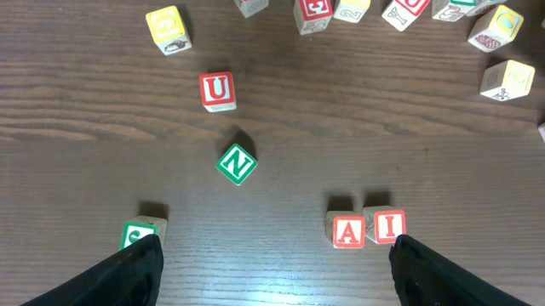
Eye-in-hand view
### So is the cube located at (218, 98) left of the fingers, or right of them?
Left.

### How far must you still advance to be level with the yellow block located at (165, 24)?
8.4 inches.

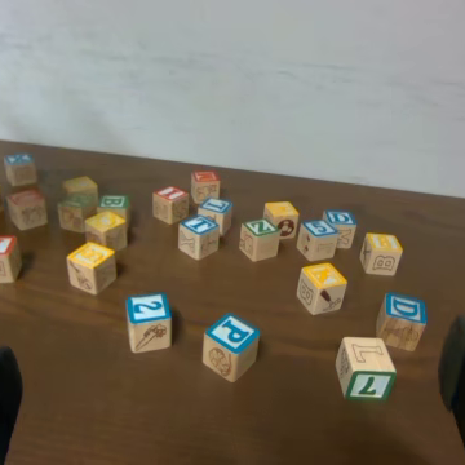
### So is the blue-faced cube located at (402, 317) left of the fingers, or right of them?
Right.

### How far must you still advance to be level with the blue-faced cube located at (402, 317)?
7.8 inches.

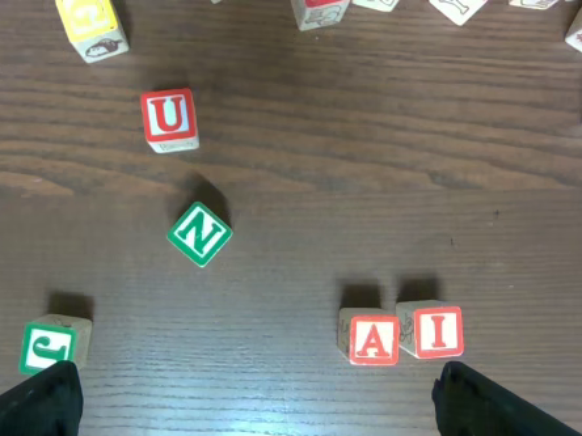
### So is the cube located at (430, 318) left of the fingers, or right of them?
Right.

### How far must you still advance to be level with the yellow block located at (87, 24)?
8.2 inches.

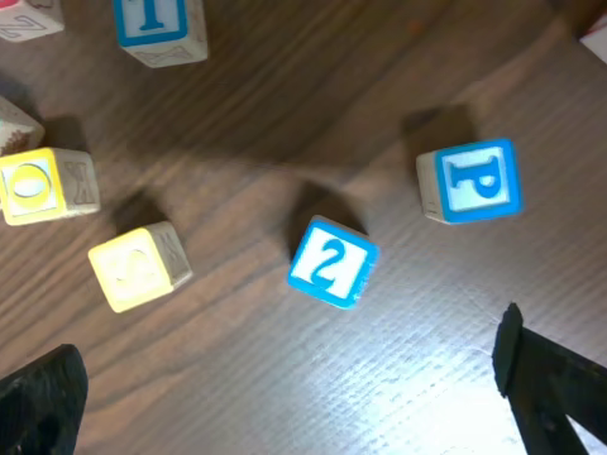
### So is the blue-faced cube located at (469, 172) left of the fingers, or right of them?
Right.

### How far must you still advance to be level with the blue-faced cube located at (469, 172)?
3.3 inches.

